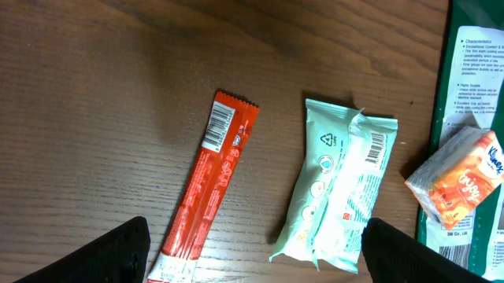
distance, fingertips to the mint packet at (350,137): 12.0 centimetres
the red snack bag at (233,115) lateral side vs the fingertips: Left
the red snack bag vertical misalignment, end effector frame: Up: 0.9 centimetres
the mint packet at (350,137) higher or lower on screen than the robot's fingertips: Higher
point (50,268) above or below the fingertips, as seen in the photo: Below
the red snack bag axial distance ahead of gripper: 10.0 centimetres
